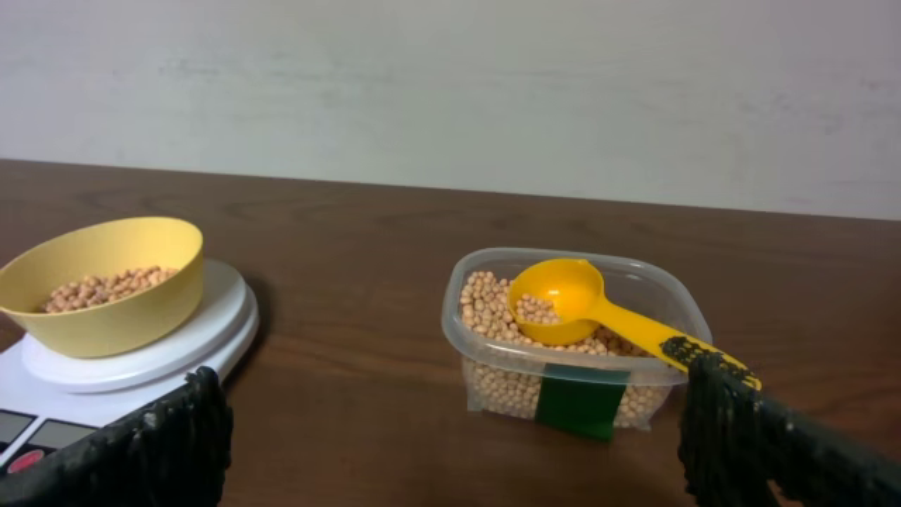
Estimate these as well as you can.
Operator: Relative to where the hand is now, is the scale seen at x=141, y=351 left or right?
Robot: Left.
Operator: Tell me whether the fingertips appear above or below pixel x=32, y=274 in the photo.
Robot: Below.
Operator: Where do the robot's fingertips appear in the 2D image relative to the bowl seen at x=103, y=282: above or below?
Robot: Below.
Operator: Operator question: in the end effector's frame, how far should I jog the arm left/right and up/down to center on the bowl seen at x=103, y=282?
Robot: Left: 9.8 inches, then down: 3.4 inches.
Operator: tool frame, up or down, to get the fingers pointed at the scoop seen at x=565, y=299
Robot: Down.
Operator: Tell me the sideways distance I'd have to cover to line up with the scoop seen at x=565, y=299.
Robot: Right: 3.2 inches.
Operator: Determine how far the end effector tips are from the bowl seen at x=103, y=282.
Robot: 13.4 inches.
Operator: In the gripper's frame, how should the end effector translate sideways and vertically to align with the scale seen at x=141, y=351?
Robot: Left: 7.6 inches, then down: 4.1 inches.
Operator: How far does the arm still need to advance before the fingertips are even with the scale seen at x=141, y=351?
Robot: 6.3 inches.
